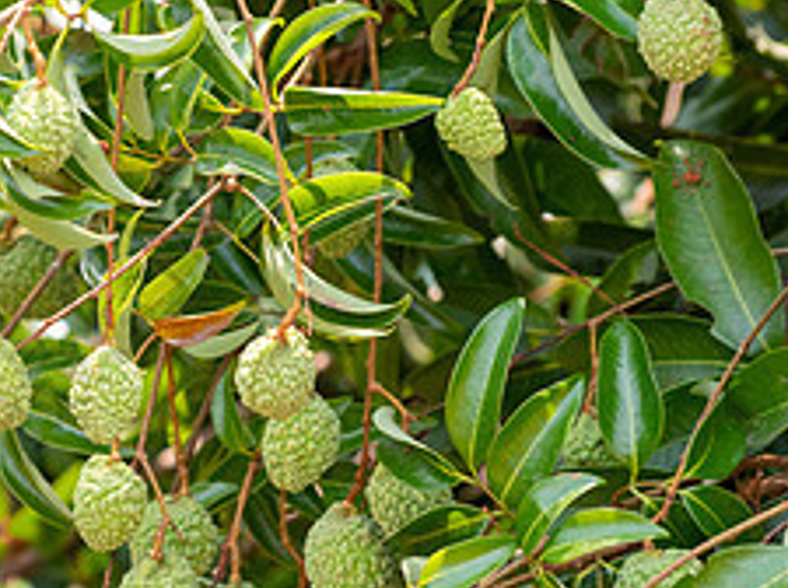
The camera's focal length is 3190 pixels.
<question>Width across the green leaf seen at (716, 243), please. Use inches.</question>
<answer>1.1 in</answer>
